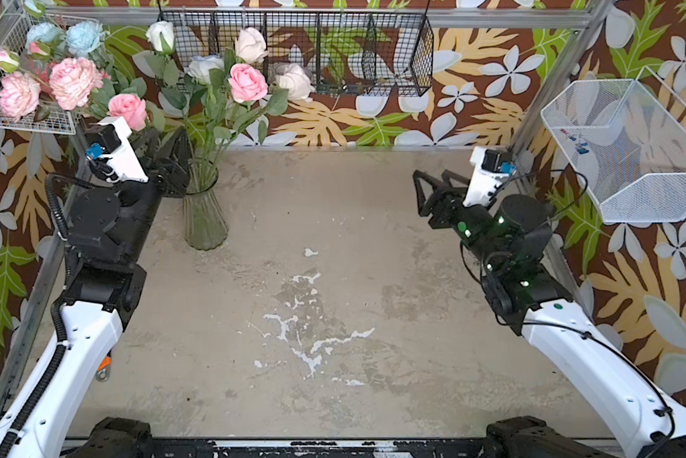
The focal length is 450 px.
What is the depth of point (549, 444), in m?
0.59
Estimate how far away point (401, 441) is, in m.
0.79
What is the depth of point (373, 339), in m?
0.91
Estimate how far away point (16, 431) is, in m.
0.42
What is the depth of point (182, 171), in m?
0.65
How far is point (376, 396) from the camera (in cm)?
83.8
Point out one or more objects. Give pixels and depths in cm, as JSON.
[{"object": "white mesh basket", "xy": [639, 157], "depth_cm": 83.4}, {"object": "bluish white rose", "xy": [199, 67], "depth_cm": 81.7}]
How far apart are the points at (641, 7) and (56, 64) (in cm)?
102.4
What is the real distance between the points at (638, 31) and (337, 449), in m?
0.95
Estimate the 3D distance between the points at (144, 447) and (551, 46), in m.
1.15
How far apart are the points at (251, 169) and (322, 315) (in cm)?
44.2
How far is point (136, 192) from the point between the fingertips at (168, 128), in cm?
12.2
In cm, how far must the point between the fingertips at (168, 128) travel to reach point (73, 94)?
13.7
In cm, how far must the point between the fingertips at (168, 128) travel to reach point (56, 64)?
17.8
